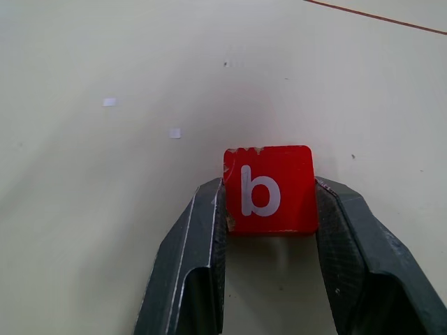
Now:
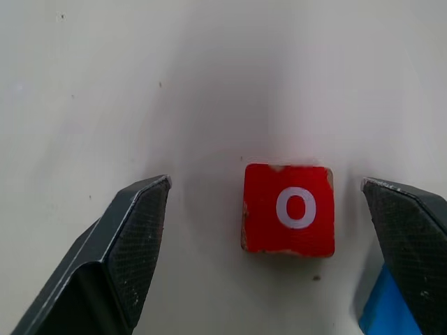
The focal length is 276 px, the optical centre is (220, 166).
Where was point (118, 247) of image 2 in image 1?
on the gripper
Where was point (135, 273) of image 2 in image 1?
on the gripper
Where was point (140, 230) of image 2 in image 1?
on the gripper
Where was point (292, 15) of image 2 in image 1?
out of view
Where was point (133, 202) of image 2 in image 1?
on the gripper
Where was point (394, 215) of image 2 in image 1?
on the gripper
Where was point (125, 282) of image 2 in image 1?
on the gripper
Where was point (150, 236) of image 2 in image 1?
on the gripper
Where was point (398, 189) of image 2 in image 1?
on the gripper
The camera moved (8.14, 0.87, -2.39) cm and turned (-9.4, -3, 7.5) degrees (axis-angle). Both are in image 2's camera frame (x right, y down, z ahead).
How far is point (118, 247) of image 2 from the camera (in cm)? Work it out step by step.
In image 1: it moves with the camera, so can't triangulate
Depth by eye: about 6.2 cm
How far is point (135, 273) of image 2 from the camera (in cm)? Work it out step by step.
In image 1: it moves with the camera, so can't triangulate
Depth by eye: about 6.9 cm
